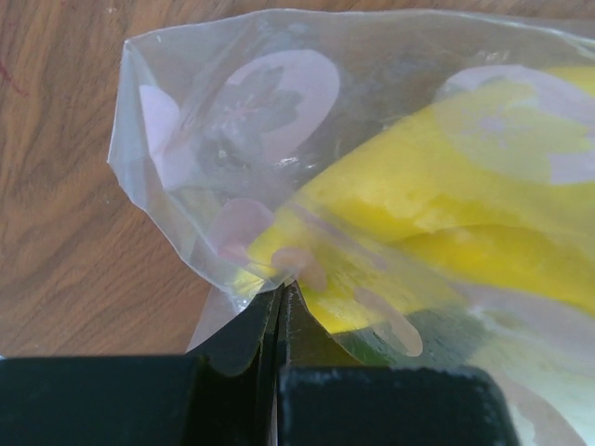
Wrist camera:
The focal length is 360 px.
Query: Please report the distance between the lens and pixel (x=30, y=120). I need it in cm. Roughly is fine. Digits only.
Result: 16
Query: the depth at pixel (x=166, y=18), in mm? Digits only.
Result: 129
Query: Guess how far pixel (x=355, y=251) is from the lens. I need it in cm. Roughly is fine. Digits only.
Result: 16
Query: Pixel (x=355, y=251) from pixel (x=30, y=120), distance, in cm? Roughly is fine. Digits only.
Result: 16
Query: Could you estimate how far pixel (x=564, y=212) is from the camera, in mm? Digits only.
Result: 133
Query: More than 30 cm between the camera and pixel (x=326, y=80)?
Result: no
